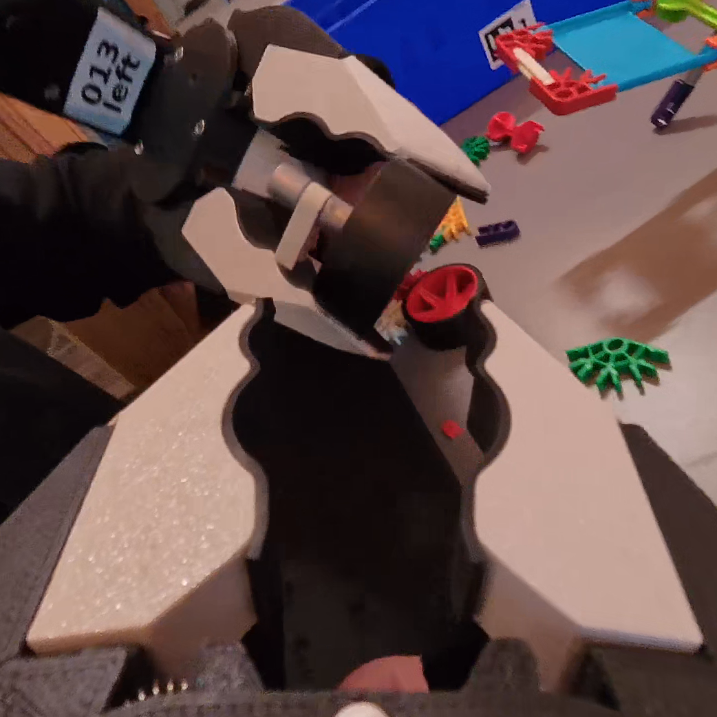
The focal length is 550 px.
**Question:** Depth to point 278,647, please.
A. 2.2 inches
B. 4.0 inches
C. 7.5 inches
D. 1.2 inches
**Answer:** C. 7.5 inches

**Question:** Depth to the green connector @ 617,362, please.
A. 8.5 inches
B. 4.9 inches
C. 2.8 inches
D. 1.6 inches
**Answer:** A. 8.5 inches

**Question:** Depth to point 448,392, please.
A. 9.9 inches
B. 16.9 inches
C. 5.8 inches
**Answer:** A. 9.9 inches

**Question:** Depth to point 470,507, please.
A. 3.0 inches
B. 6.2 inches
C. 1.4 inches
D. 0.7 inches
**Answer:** A. 3.0 inches

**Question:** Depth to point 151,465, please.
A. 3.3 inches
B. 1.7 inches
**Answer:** A. 3.3 inches

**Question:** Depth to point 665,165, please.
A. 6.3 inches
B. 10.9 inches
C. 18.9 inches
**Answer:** B. 10.9 inches

